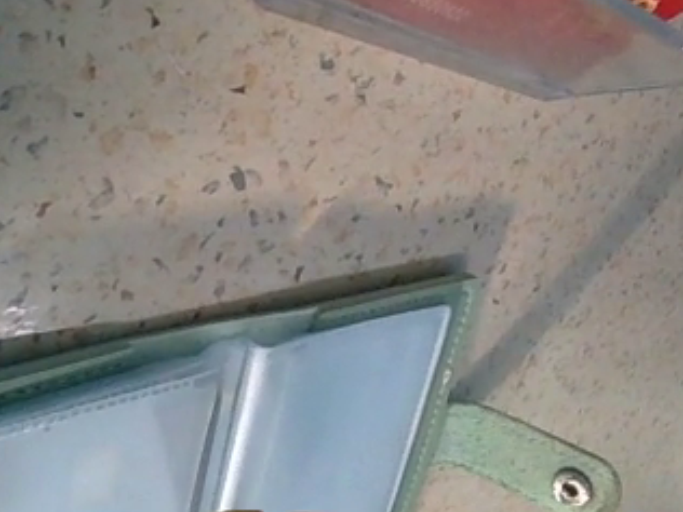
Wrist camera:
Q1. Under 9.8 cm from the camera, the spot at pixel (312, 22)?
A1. no

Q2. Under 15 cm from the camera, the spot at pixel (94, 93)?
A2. yes

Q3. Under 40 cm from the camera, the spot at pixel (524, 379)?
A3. yes

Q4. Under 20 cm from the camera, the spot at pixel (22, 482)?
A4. yes

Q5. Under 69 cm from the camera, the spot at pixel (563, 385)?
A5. yes

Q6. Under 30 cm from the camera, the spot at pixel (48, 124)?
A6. yes

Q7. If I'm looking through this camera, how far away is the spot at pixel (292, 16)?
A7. 13.9 cm

